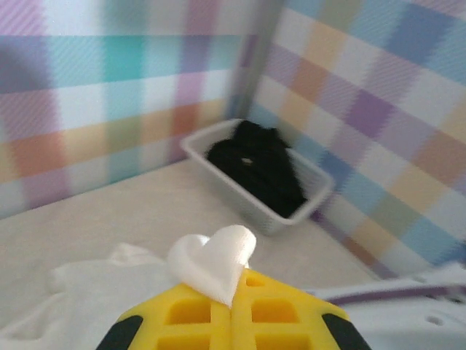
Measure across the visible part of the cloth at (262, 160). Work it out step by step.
Physical span ~ 25.7 cm
Edges: (232, 137), (302, 191)
Apparent span = sqrt((302 - 232)**2 + (191 - 137)**2) = 88 px
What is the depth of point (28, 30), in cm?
41.7
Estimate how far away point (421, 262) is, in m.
0.66
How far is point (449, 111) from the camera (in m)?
0.54
